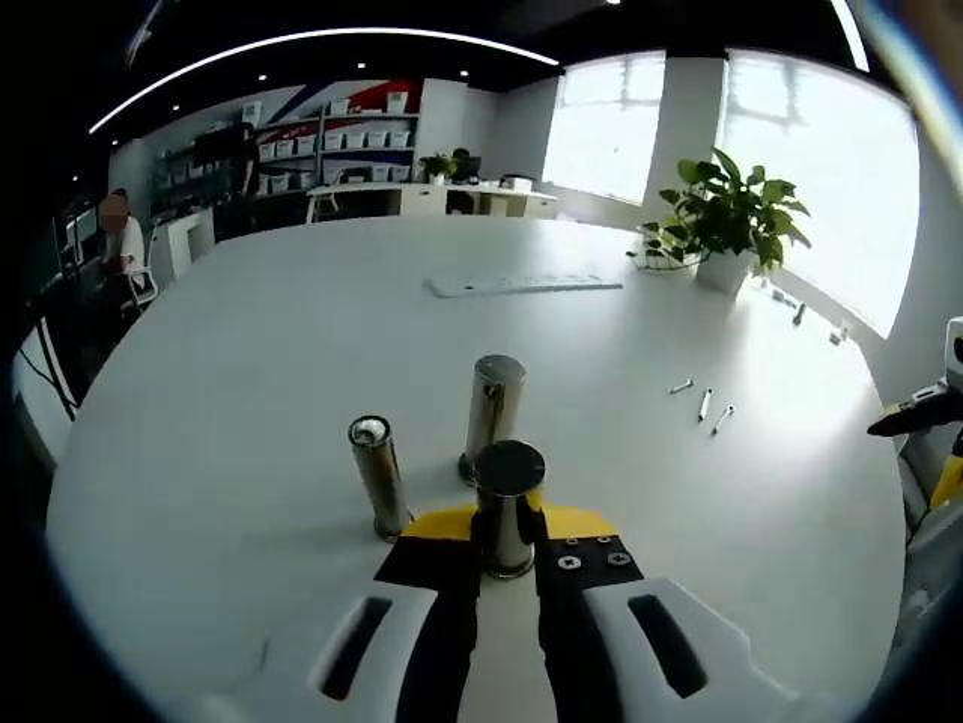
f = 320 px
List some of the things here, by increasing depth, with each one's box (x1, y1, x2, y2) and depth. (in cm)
green potted plant: [643, 148, 811, 295], 53.6 cm
white plant pot: [697, 253, 752, 297], 61.0 cm
white desk: [307, 182, 558, 223], 233.1 cm
green potted plant: [420, 154, 457, 185], 265.7 cm
white storage bin: [275, 139, 295, 158], 306.8 cm
white storage bin: [324, 131, 345, 149], 331.7 cm
white storage bin: [345, 131, 367, 149], 348.2 cm
white storage bin: [391, 166, 411, 182], 414.7 cm

